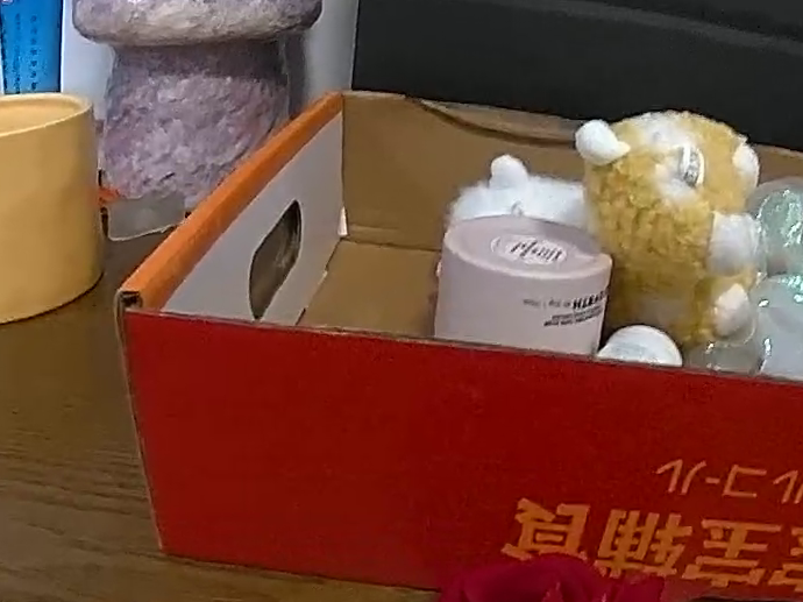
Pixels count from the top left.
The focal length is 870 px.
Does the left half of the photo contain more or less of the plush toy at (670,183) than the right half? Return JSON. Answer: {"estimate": "less"}
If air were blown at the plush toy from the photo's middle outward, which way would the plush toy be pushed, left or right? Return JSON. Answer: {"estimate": "right"}
